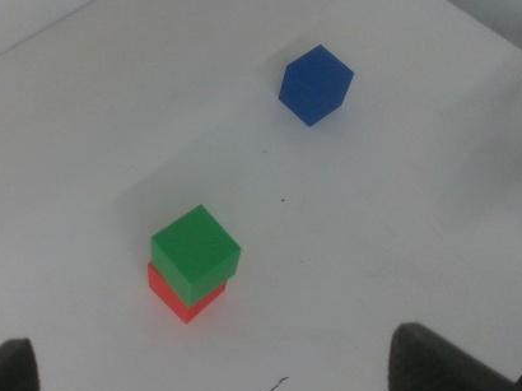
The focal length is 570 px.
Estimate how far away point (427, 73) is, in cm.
67.5
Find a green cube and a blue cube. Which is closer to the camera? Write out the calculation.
Green cube: pixel (194, 248), depth ≈ 42.0 cm
Blue cube: pixel (318, 75), depth ≈ 59.9 cm
Compare the depths: 42.0 < 59.9
Answer: green cube
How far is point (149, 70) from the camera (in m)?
0.666
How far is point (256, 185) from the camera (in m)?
0.593
